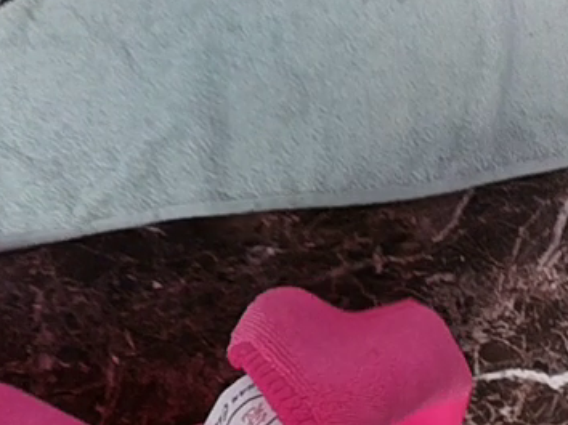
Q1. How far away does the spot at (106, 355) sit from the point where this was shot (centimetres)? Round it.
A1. ~27 cm

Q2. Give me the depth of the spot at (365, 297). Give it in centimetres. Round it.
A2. ~26 cm

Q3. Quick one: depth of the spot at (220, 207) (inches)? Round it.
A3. ~11 in

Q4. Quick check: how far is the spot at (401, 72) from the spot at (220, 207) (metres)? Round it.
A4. ~0.12 m

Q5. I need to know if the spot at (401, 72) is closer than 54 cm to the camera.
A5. yep

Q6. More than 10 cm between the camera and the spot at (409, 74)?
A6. yep

